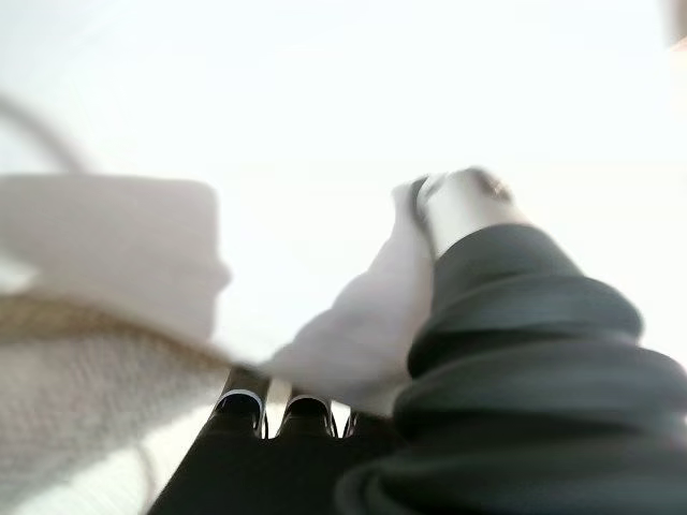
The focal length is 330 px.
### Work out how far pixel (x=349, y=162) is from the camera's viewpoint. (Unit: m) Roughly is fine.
0.18 m

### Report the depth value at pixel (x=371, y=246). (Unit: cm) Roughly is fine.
19 cm

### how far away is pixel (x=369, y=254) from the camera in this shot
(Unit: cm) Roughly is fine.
20 cm

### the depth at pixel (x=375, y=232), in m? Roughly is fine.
0.19 m

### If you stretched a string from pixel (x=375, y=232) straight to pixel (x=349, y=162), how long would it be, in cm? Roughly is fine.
4 cm

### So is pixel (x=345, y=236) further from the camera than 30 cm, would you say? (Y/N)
N

